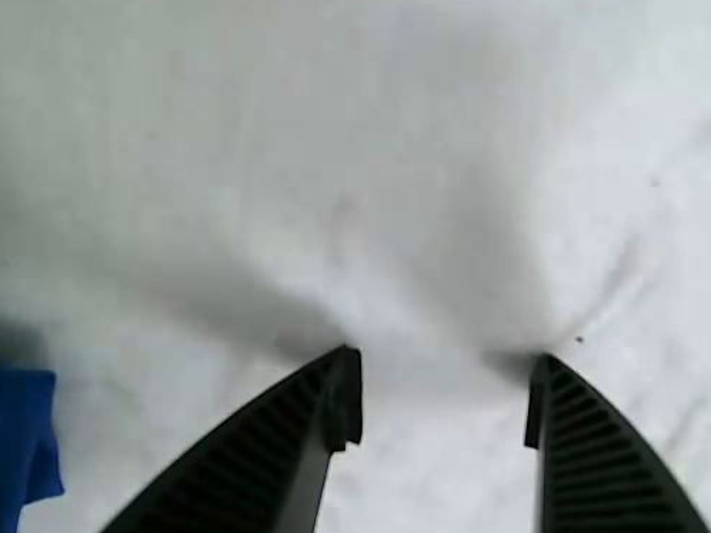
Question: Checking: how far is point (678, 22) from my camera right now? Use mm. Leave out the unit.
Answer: 94

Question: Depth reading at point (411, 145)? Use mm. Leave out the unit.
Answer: 107

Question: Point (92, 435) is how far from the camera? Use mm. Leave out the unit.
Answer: 142

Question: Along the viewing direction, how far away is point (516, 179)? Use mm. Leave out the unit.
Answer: 109

